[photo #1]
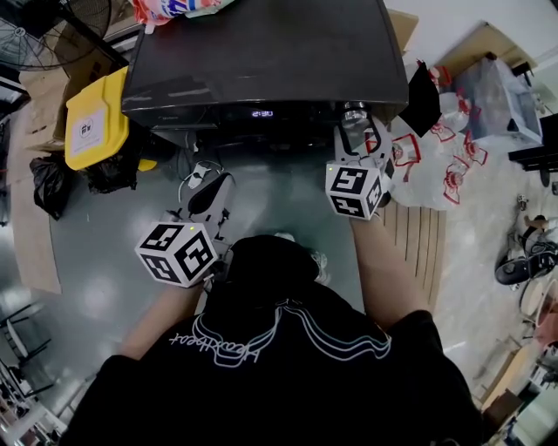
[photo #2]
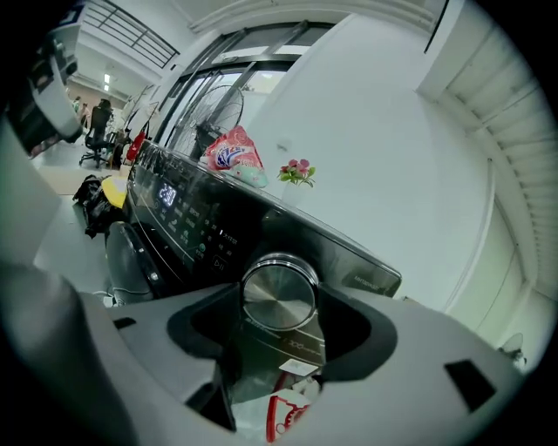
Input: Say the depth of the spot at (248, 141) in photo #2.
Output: 44.3 centimetres.
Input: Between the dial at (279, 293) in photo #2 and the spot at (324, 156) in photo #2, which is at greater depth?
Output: The spot at (324, 156) in photo #2.
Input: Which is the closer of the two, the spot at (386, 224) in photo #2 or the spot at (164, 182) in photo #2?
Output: The spot at (164, 182) in photo #2.
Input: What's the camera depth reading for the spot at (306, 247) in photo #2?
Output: 10.6 centimetres.
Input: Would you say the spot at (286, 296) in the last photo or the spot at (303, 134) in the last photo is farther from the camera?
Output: The spot at (303, 134) in the last photo.
